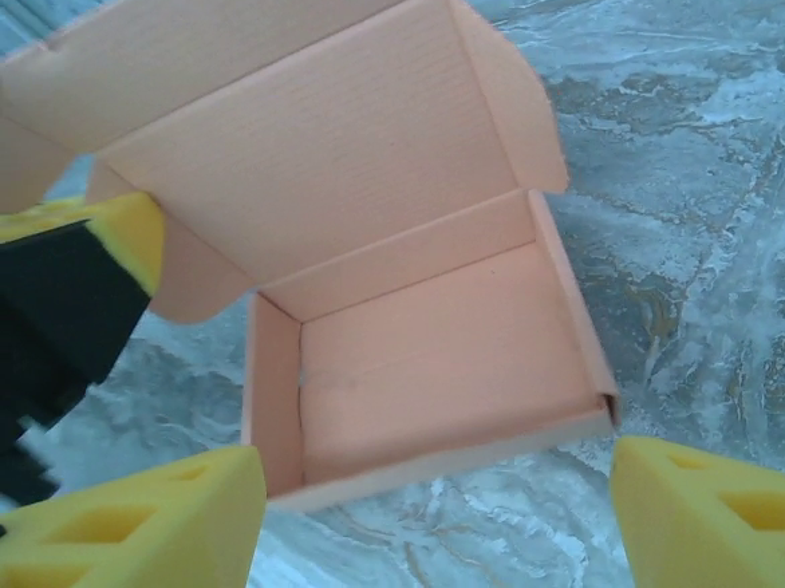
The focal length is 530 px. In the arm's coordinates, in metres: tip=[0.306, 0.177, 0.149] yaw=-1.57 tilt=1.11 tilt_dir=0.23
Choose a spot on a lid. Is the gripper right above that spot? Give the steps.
Lid: at (308, 146)
Spot straight below the gripper: (592, 548)
Error right in the image ≈ -0.060 m
Error up in the image ≈ 0.131 m
Image right, in the arm's axes = (cos(yaw), sin(yaw)) = (cos(-1.57), sin(-1.57)) = (0.001, -1.000)
Image up, in the arm's axes = (-sin(yaw), cos(yaw)) = (1.000, 0.001)
Move = error right × image right + error up × image up = -0.060 × (0.001, -1.000) + 0.131 × (1.000, 0.001) = (0.131, 0.060) m
Target = tip + move = (0.306, 0.177) + (0.131, 0.060) = (0.437, 0.237) m
Distance to move = √(0.131² + 0.060²) = 0.144 m
Lined up (within 0.02 m)? 0.144 ≥ 0.02, so no
